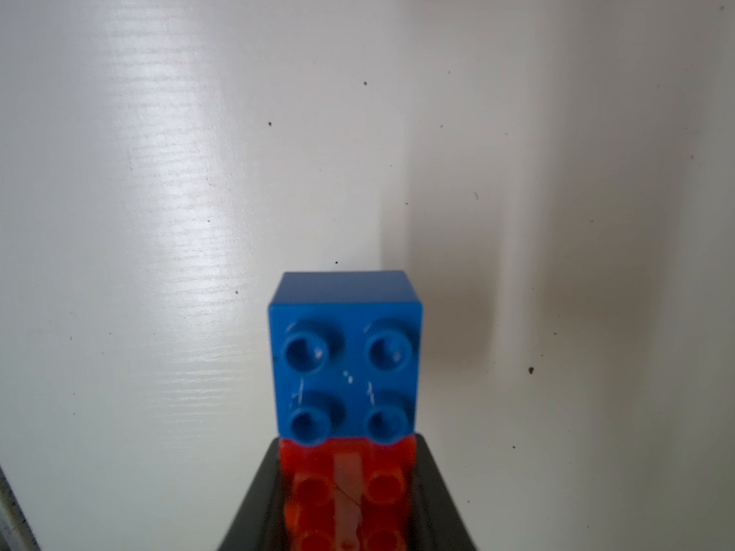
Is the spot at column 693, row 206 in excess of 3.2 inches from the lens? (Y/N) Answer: Y.
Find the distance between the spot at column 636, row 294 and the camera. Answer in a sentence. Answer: I'd say 7.5 inches.
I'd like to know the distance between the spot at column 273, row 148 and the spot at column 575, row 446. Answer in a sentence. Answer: It comes to 9.5 inches.
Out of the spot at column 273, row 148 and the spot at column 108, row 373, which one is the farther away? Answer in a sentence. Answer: It would be the spot at column 108, row 373.
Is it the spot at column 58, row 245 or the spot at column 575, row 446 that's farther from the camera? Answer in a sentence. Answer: That's the spot at column 575, row 446.
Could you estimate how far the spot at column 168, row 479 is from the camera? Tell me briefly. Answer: Roughly 7.8 inches.
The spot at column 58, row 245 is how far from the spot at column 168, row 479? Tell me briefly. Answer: Around 5.7 inches, point to point.
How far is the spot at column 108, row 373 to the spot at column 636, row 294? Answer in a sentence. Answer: It's about 11.3 inches.
